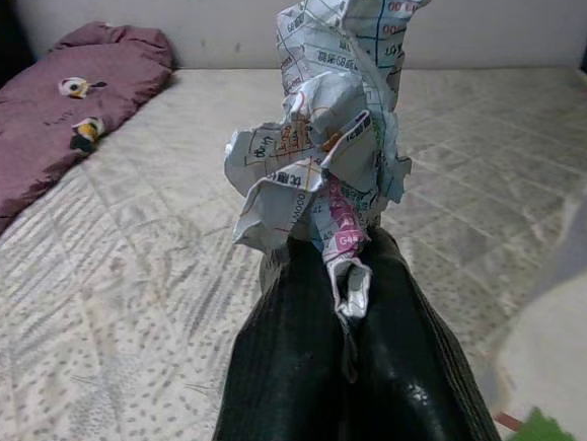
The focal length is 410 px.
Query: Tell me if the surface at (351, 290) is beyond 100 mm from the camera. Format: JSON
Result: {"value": false}
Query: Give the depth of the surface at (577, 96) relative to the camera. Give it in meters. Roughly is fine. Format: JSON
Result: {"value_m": 0.97}
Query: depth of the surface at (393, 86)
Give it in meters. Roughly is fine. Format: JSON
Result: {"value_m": 0.09}
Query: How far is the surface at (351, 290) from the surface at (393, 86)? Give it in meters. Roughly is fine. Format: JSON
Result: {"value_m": 0.05}
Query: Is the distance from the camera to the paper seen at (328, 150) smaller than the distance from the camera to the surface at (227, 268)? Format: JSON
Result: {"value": true}
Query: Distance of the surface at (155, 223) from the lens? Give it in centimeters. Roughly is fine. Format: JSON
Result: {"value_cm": 73}
